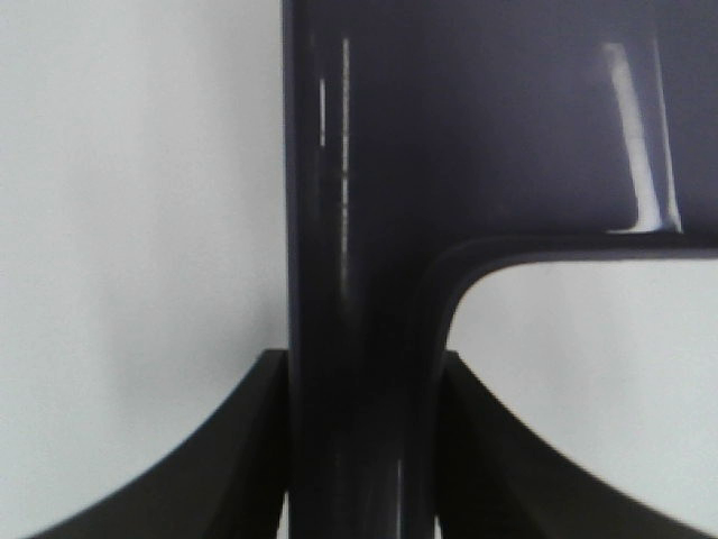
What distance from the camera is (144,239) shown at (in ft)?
0.593

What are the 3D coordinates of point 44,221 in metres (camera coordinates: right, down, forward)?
(-0.100, -0.007, 0.178)

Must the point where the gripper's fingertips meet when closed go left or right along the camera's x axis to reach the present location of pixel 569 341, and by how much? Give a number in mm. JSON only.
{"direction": "right", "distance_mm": 73}

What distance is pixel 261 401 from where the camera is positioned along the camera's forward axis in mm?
94

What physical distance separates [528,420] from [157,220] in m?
0.141

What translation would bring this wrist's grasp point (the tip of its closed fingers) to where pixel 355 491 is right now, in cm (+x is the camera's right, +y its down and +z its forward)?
(0.0, 2.3, 0.3)

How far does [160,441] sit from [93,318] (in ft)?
0.149

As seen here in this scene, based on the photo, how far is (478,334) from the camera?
18.9 centimetres

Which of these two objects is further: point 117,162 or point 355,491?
point 117,162

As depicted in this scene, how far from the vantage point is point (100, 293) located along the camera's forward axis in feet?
0.589

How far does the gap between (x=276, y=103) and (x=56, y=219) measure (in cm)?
8.0

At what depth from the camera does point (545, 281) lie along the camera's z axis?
0.625 ft

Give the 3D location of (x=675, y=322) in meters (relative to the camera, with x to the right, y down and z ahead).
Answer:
(0.111, 0.027, 0.194)

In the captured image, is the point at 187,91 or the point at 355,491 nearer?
the point at 355,491

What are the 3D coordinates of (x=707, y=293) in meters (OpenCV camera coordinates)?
(0.122, 0.017, 0.195)

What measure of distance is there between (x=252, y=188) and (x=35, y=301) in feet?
0.254

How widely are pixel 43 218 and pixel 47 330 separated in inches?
1.41

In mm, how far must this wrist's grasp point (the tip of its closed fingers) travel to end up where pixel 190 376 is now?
82

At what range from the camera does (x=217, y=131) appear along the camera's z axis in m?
0.183

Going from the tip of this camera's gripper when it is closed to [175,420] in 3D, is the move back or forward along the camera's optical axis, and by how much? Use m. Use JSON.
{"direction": "forward", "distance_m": 0.060}

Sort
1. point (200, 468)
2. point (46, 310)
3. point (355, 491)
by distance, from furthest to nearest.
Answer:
point (46, 310) > point (355, 491) > point (200, 468)

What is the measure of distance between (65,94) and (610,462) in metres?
0.219

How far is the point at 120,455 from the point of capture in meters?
0.180

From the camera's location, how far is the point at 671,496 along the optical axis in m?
0.193

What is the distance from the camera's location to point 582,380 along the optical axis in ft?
0.628

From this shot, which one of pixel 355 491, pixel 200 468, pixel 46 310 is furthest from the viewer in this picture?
pixel 46 310
